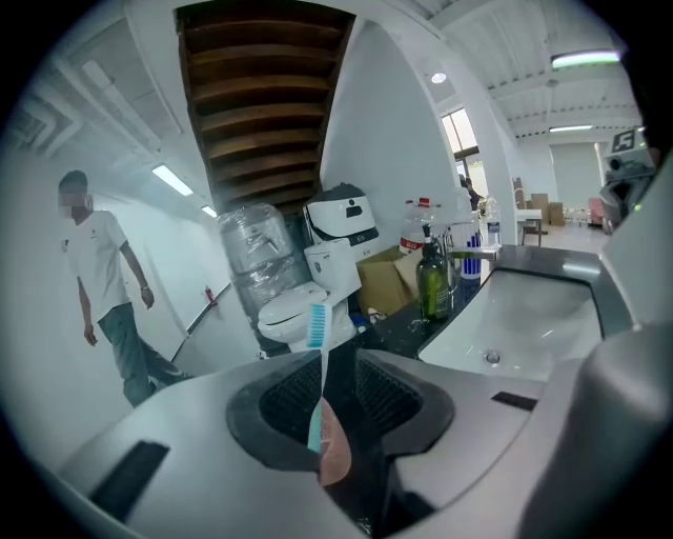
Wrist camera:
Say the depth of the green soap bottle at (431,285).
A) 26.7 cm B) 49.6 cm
A
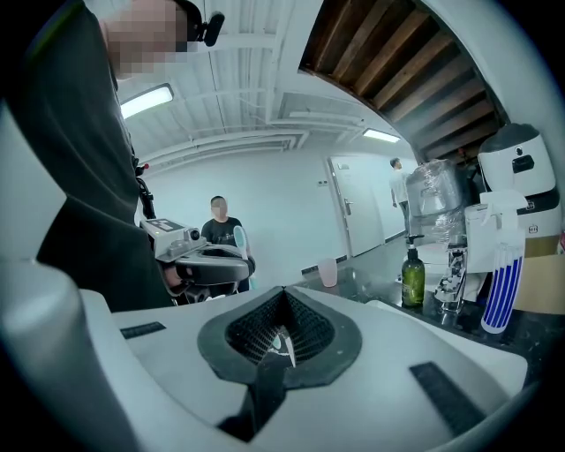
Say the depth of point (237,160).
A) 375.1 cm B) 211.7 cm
B
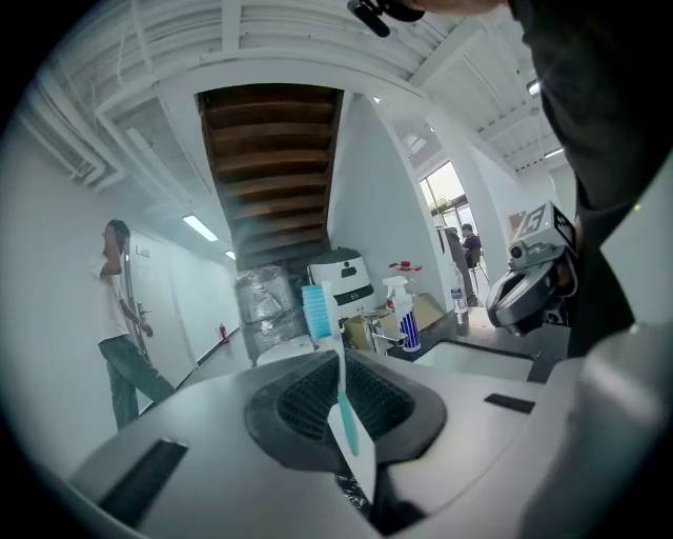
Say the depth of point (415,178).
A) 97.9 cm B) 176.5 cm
A
